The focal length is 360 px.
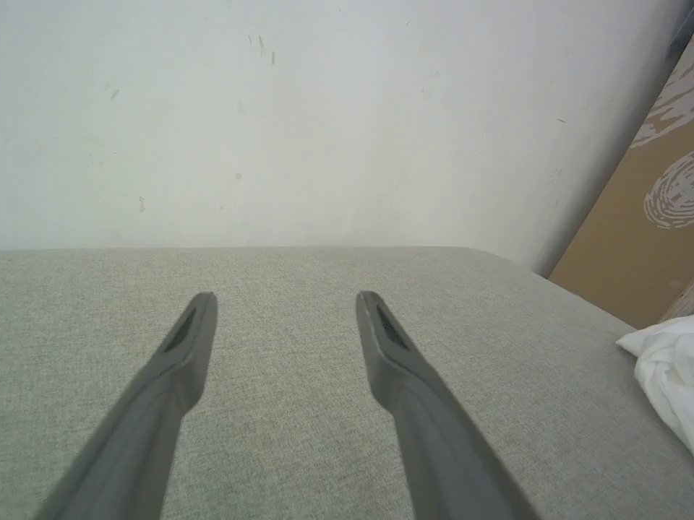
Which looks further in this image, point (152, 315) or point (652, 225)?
point (652, 225)

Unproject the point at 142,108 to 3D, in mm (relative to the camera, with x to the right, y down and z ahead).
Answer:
(-231, -172, 371)

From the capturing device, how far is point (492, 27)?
0.573 m

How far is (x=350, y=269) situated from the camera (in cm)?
38.5

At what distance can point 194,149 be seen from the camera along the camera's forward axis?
1.393 ft

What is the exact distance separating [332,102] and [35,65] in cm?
34.6

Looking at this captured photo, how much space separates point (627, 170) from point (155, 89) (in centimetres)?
96.0

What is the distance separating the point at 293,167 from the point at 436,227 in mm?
364

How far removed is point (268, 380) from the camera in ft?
0.667

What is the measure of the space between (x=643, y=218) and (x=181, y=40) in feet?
3.130

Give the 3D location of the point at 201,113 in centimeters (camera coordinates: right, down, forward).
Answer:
(-17.6, -17.8, 40.8)

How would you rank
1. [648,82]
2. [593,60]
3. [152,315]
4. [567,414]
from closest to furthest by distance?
[152,315] < [567,414] < [593,60] < [648,82]

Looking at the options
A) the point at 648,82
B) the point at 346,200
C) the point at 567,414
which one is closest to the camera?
the point at 567,414

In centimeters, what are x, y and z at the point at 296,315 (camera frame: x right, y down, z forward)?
(-3.9, 4.3, 27.1)

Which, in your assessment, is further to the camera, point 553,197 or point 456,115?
point 553,197

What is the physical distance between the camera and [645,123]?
0.814 m

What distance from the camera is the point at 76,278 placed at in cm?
24.8

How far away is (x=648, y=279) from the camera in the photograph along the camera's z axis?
0.834 metres

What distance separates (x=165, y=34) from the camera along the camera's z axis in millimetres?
349

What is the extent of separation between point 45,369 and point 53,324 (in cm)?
4.3

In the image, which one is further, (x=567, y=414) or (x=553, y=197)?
(x=553, y=197)

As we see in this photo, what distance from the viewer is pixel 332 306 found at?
299 mm

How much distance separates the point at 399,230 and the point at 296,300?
446mm
